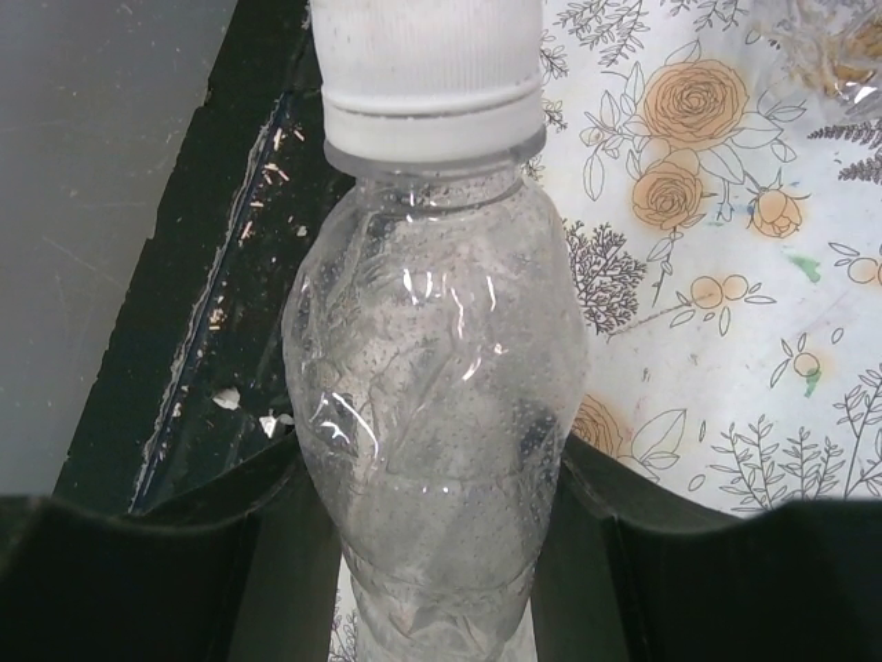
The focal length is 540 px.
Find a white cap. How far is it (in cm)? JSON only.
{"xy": [433, 82], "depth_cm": 6.3}
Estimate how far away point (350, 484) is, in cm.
8.6
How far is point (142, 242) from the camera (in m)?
0.30
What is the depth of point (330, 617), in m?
0.11
